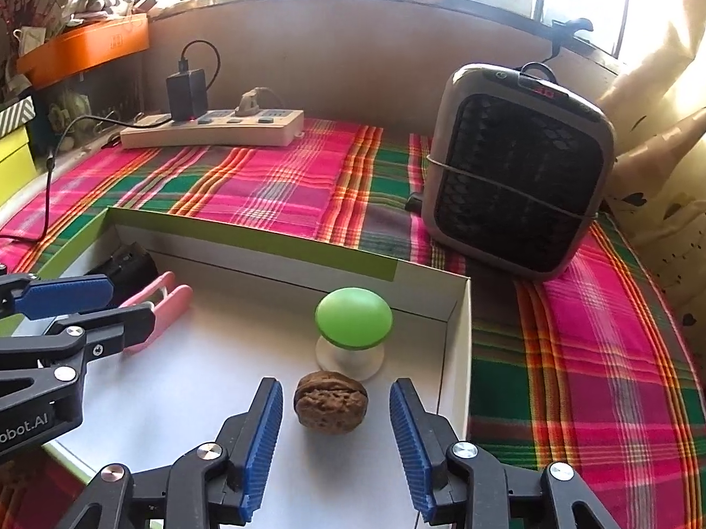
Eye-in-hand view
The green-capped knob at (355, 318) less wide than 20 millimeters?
no
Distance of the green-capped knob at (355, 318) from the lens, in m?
Roughly 0.140 meters from the viewpoint.
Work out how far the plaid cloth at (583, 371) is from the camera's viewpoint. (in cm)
Its depth is about 16.1 centimeters.
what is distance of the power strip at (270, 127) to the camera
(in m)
Roughly 0.328 meters.
